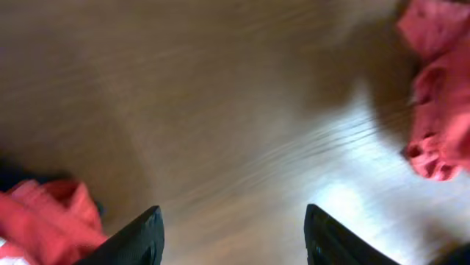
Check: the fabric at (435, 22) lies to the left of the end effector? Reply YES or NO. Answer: NO
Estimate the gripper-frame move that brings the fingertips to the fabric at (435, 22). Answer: right: 0.267 m / up: 0.066 m / forward: 0.280 m
